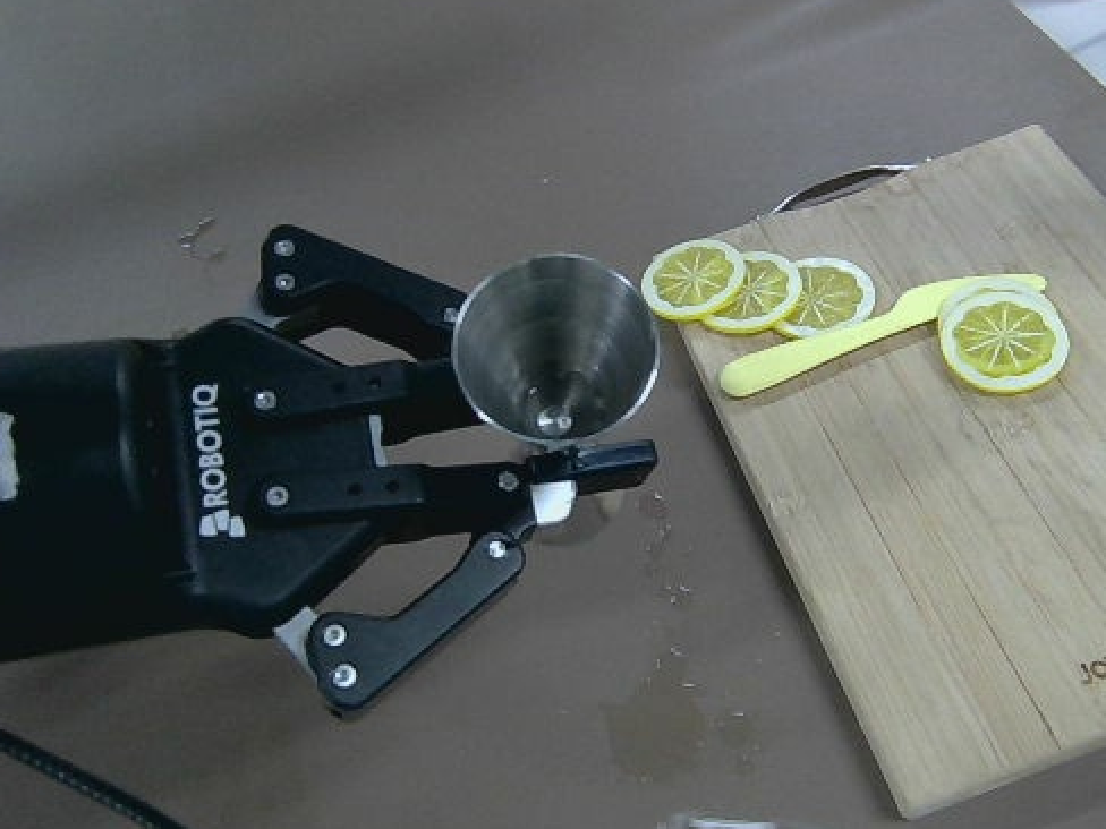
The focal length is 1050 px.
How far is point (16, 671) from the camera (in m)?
0.512
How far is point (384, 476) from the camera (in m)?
0.267
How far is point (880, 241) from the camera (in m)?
0.565
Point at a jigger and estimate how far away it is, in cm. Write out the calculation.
Location: (554, 338)
Edges: (466, 393), (644, 304)
Apparent span = √((644 − 466)² + (393 − 304)²) = 199 px
Actual span ≈ 4.8 cm
Distance = focal length × actual span / apparent span = 1050 × 4.8 / 199 = 25.3 cm
